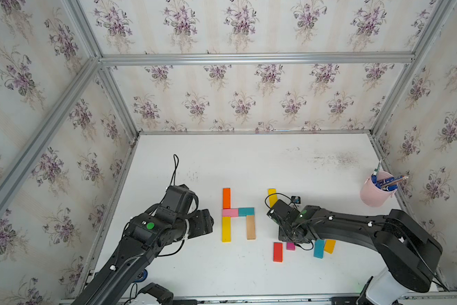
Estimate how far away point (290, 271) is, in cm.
82.8
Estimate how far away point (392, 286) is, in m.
0.549
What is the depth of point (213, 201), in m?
0.990
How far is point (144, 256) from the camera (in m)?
0.482
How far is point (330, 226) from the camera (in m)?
0.578
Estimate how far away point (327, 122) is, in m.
1.248
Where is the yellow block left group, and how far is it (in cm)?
(226, 221), 93.3 cm
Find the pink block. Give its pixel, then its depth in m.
(226, 211), 0.961 m
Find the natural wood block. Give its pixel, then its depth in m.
(251, 222), 0.925 m
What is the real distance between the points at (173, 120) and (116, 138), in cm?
25.8
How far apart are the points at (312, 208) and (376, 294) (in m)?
0.267
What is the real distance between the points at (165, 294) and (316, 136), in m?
0.932
